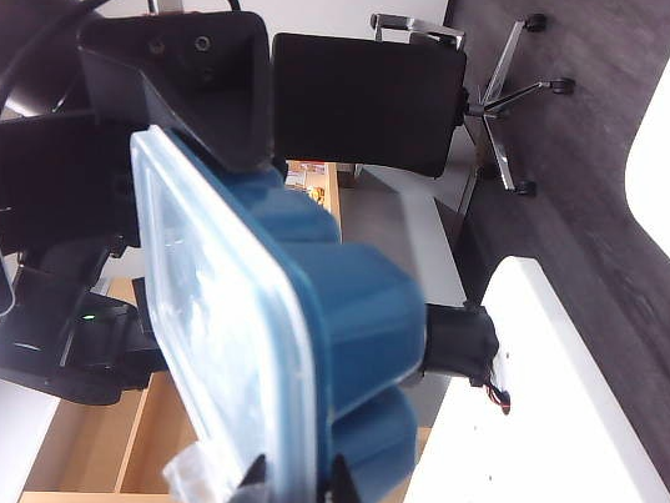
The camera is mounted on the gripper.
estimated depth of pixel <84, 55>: 7.2in
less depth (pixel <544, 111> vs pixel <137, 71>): pixel <137, 71>
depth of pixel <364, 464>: 4.7in
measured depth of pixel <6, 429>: 122.7in
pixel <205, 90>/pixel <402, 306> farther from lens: pixel <205, 90>
